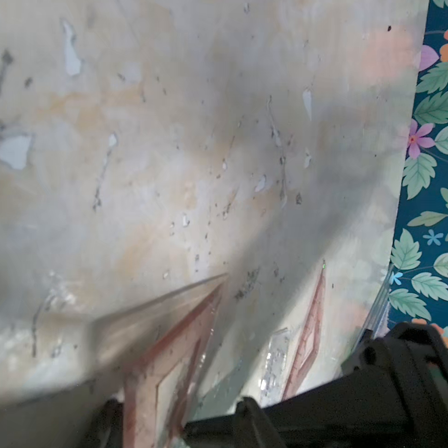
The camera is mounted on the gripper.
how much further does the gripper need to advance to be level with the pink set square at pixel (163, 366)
1.8 cm forward.
